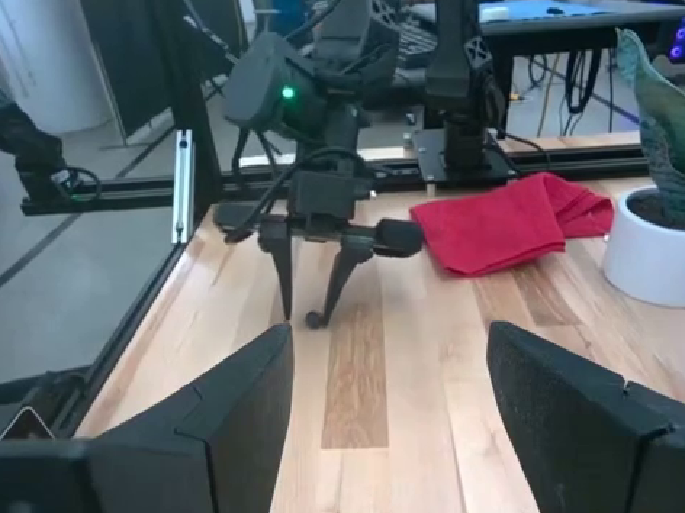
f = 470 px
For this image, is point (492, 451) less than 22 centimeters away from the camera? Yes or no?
no

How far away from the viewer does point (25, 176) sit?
66.4 centimeters

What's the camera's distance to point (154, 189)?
70.3 centimeters

